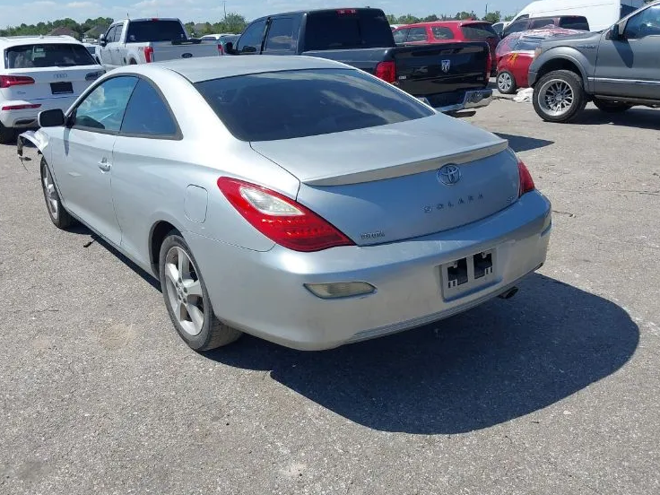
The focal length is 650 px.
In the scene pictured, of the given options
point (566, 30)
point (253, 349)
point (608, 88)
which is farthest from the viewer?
point (566, 30)

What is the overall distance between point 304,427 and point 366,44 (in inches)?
321

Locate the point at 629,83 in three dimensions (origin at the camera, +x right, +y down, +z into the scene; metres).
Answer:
(4.40, -2.41, 9.70)

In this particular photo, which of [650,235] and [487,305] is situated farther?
[650,235]

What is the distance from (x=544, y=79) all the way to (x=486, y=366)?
846 centimetres

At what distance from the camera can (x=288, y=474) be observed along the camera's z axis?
107 inches

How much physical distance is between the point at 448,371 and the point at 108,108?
296 cm

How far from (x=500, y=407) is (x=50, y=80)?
9598mm

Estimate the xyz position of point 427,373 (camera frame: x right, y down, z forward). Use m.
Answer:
(0.50, 0.65, 3.43)

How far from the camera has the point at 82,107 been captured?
5.07 m

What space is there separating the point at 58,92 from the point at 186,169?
8240 millimetres

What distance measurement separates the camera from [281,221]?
2876mm

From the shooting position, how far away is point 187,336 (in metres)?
3.69

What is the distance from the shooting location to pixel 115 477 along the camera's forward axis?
2.71 metres

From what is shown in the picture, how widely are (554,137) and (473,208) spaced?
7.14 metres

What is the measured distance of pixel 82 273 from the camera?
499 centimetres

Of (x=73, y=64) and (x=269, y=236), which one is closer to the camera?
(x=269, y=236)

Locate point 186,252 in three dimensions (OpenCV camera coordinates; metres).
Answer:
(-0.77, 0.03, 3.47)

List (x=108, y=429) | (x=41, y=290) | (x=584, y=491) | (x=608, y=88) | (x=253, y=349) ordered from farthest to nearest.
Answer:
(x=608, y=88)
(x=41, y=290)
(x=253, y=349)
(x=108, y=429)
(x=584, y=491)

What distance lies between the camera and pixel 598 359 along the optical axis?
350cm

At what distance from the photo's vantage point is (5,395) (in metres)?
3.34

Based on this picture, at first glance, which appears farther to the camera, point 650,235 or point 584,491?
point 650,235

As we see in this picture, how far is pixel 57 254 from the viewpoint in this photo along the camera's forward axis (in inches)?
214
